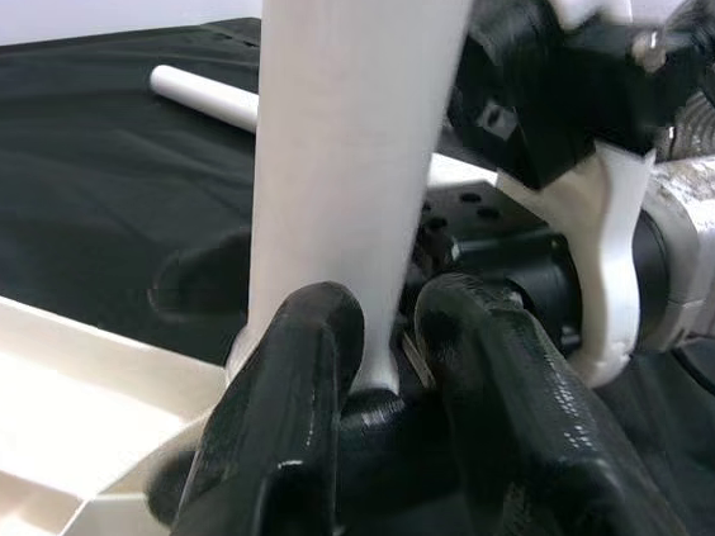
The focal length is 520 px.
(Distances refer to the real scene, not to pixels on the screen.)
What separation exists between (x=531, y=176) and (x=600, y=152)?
0.015 meters

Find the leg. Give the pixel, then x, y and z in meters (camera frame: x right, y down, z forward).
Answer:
[353,131], at (-0.001, -0.023, 0.086)

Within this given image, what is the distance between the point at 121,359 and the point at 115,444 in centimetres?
2.9

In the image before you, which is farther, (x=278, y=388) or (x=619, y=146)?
(x=619, y=146)

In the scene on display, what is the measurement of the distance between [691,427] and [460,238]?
156 millimetres

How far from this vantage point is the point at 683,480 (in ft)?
0.617

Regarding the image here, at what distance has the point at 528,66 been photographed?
99 millimetres

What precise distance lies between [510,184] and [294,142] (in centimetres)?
7.0

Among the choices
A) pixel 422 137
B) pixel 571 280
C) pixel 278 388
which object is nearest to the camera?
pixel 278 388

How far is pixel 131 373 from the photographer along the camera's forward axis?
173 millimetres

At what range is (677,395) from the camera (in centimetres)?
21.9

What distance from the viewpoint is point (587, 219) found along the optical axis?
0.121m

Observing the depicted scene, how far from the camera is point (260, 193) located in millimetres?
100

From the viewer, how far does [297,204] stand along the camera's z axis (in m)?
0.094

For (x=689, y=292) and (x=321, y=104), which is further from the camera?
(x=689, y=292)

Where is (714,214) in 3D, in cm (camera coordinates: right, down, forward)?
(9.1, -1.4, 13.3)

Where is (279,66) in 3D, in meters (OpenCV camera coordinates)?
(-0.013, -0.034, 0.085)

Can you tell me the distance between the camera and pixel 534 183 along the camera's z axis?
11.9cm
